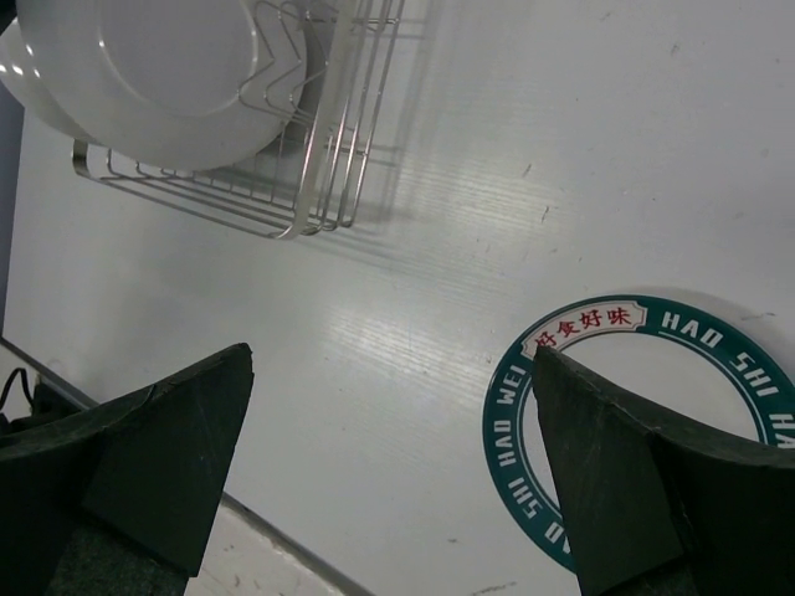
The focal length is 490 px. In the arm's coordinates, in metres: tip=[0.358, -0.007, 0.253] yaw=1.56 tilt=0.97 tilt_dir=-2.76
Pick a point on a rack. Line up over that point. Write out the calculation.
Rack: at (277, 183)
Spot straight below the gripper: (558, 319)
Offset right in the picture: about -0.282 m
Offset up in the picture: about 0.130 m
Picture right, in the arm's axes = (cos(yaw), sin(yaw)) = (cos(1.56), sin(1.56)) = (0.011, 1.000)
Picture up, in the arm's axes = (-sin(yaw), cos(yaw)) = (-1.000, 0.011)
Move = offset right * picture right + offset up * picture up = -0.282 * (0.011, 1.000) + 0.130 * (-1.000, 0.011) = (-0.133, -0.281) m
Goal = tip + move = (0.358, -0.007) + (-0.133, -0.281) = (0.225, -0.288) m
Length of the move = sqrt((-0.133)^2 + (-0.281)^2) = 0.311 m
Lined up before moving (within 0.02 m)? 0.311 >= 0.02, so no
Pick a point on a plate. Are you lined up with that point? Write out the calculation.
Plate: at (147, 73)
Spot straight below the gripper: (558, 319)
Offset right in the picture: about -0.299 m
Offset up in the picture: about 0.196 m
Picture right, in the arm's axes = (cos(yaw), sin(yaw)) = (cos(1.56), sin(1.56)) = (0.011, 1.000)
Picture up, in the arm's axes = (-sin(yaw), cos(yaw)) = (-1.000, 0.011)
Move = offset right * picture right + offset up * picture up = -0.299 * (0.011, 1.000) + 0.196 * (-1.000, 0.011) = (-0.199, -0.297) m
Goal = tip + move = (0.358, -0.007) + (-0.199, -0.297) = (0.159, -0.304) m
Length of the move = sqrt((-0.199)^2 + (-0.297)^2) = 0.358 m
Lined up (within 0.02 m)? 0.358 >= 0.02, so no
